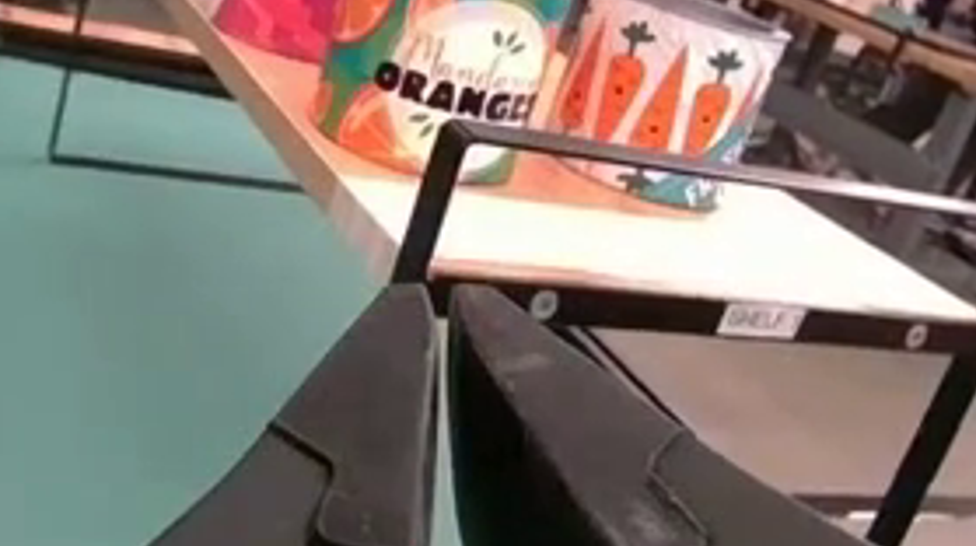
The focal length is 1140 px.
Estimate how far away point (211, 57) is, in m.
0.42
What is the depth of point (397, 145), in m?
0.33
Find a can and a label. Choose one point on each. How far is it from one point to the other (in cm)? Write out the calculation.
Can: pixel (449, 8), depth ≈ 32.4 cm
Label: pixel (753, 320), depth ≈ 31.1 cm
Offset in the image plane ≈ 12.0 cm
Depth offset = 32.4 − 31.1 = 1.3 cm
Straight-line distance = √(offset in the image plane² + depth offset²) = √(12.0² + 1.3²) = 12.1 cm
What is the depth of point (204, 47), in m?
0.43
